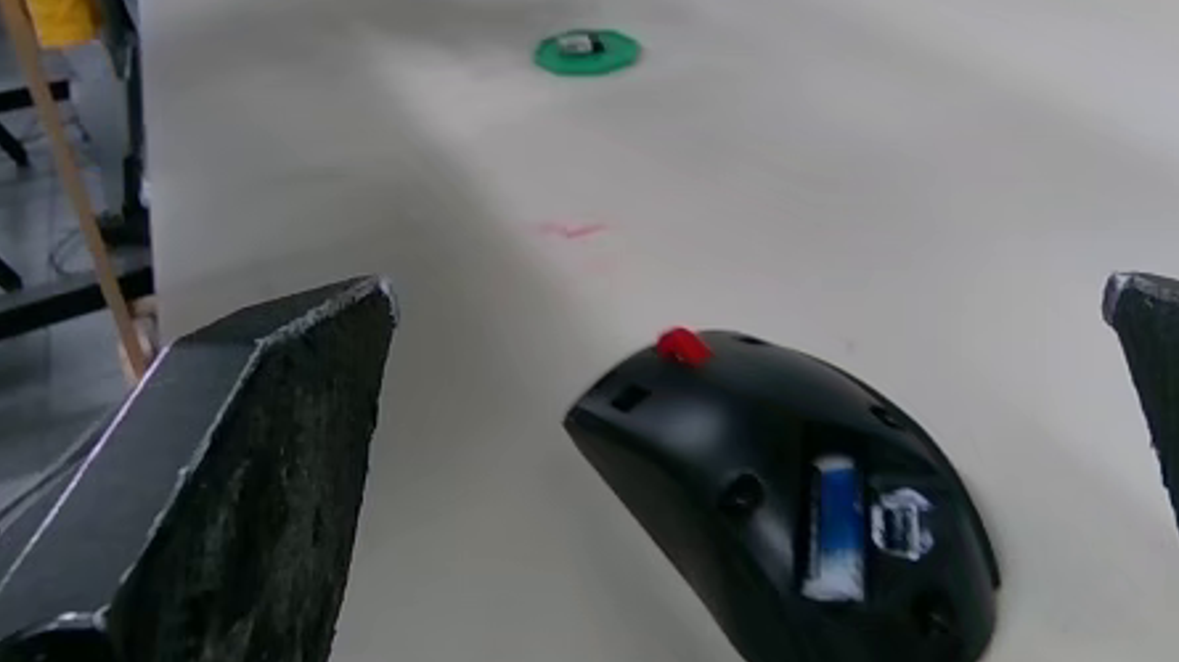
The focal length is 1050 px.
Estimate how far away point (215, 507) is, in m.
0.064
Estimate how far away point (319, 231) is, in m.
0.357
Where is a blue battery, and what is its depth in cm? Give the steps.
Pixel: (835, 530)
Edges: (833, 454), (833, 602)
Size in the image = 602 - 454 = 148 px
Actual size ≈ 3.0 cm
Distance from the camera = focal length × actual size / size in the image = 1050 × 3.0 / 148 = 21.3 cm
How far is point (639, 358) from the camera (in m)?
0.252
